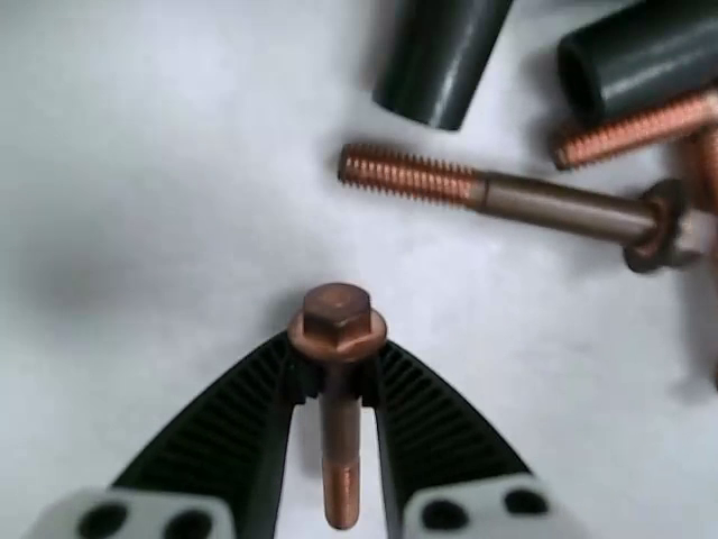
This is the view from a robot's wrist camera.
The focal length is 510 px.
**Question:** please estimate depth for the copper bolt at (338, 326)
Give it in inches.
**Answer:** 4.3in.

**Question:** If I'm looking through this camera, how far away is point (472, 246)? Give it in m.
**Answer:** 0.120m.

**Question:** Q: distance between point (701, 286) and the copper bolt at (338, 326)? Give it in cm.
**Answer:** 9.1cm.

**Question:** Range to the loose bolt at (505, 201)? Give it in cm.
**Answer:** 10.5cm.

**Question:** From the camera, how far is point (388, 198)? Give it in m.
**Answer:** 0.115m.

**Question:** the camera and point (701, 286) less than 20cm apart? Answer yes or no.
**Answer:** Yes.

